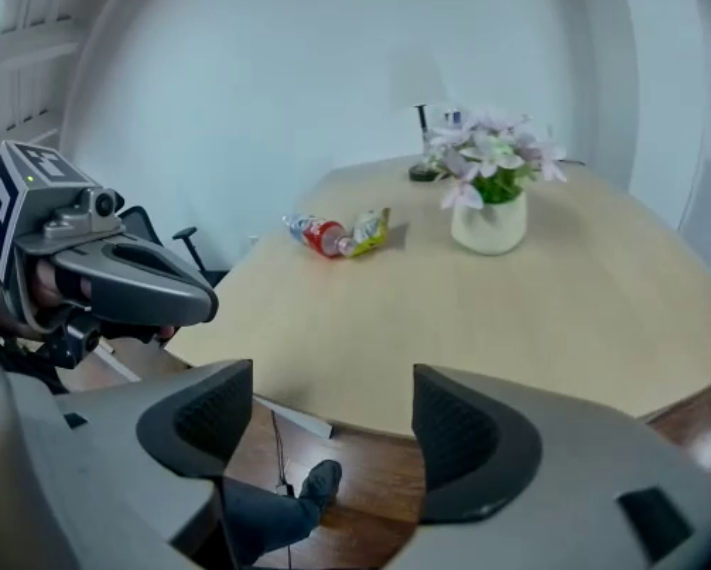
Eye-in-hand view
In camera coordinates, pixel (143,211) has a depth of 933 mm.
Of pixel (293,327) and pixel (188,215), the one in front from the camera's view is pixel (293,327).
In this image, pixel (253,294) is behind pixel (235,415) by roughly 283 mm.
The estimated depth of pixel (330,337) from the camera is 257 mm.
In this image, the depth of pixel (195,219) is roughly 1468 mm.
In the real scene, pixel (253,294) and pixel (143,211) are separated by 1380 mm, point to point.
